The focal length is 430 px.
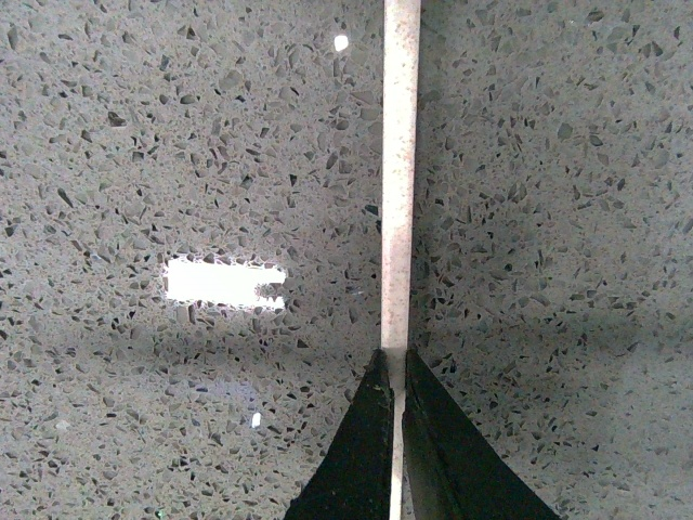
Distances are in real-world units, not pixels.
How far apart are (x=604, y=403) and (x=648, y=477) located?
1.02 inches

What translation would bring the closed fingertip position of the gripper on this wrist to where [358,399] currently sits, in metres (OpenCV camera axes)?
(-0.006, 0.003, -0.020)

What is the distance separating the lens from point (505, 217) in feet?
0.32

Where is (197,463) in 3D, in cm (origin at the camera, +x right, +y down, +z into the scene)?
(-4.0, 5.2, 11.3)

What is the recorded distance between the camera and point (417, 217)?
0.320ft

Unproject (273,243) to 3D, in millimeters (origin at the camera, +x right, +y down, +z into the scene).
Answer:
(-17, -5, 100)

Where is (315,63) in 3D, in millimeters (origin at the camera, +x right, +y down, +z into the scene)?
(-7, -42, 90)

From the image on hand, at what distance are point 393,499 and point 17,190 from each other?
120mm

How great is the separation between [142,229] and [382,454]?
0.238 ft

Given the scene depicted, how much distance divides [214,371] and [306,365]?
23mm

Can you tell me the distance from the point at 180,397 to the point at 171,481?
2.6 centimetres

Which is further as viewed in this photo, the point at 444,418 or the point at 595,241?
the point at 595,241

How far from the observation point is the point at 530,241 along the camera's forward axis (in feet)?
0.32

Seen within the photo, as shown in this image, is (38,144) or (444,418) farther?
(38,144)

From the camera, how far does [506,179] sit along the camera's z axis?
95 mm

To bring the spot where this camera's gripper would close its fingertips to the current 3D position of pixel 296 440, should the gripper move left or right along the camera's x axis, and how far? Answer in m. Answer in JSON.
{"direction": "left", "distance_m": 0.021}

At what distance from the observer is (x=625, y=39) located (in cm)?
8.9

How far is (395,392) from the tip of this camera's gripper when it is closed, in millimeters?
9

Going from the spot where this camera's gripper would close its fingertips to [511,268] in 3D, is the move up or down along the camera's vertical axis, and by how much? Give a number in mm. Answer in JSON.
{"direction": "up", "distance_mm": 22}

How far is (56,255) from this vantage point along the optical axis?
0.332 ft

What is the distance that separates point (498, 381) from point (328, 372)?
43 mm

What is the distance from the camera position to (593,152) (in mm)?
94

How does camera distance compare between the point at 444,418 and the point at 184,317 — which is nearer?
the point at 444,418

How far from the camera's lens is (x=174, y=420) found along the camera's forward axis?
111 millimetres

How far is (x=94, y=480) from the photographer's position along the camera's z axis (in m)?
0.12
